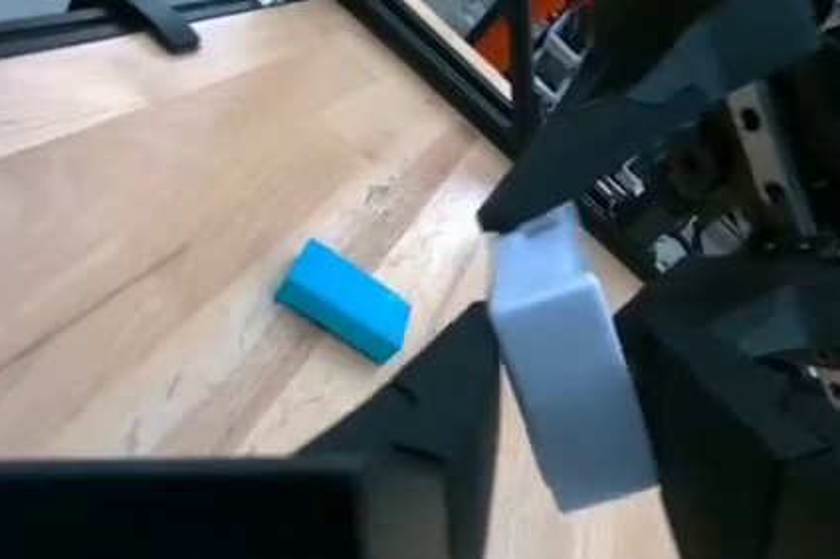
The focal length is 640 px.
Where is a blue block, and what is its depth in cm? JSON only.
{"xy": [329, 292], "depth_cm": 29.3}
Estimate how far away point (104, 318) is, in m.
0.228
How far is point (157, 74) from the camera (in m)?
0.335
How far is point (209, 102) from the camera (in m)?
0.349
